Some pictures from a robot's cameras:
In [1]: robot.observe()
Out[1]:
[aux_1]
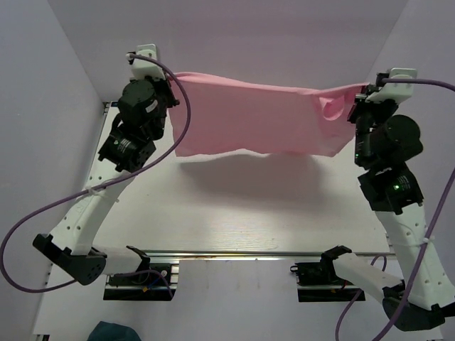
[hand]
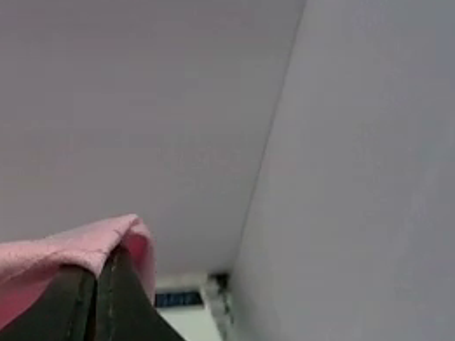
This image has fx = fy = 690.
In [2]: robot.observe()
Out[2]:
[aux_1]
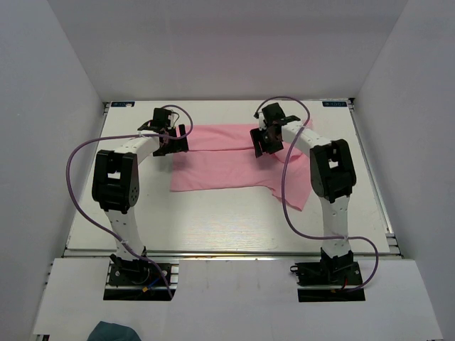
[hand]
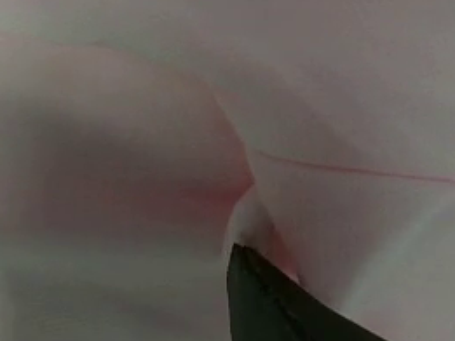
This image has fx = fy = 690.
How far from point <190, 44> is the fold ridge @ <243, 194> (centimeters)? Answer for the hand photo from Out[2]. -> 4 centimetres
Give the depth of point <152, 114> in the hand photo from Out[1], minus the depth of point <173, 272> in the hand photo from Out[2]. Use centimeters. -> 55 centimetres
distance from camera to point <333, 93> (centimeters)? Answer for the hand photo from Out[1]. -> 65 centimetres
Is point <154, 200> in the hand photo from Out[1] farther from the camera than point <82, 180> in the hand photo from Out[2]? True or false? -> True
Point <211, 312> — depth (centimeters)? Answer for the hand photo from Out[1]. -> 83 centimetres
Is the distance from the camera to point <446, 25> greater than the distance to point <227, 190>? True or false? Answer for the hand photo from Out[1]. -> False
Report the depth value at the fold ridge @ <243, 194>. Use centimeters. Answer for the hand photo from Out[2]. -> 15 centimetres
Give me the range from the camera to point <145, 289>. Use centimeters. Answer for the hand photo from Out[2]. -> 16 centimetres
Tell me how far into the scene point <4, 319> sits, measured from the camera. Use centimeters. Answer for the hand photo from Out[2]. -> 17 centimetres
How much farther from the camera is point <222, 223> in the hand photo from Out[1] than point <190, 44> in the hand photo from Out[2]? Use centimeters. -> 70 centimetres
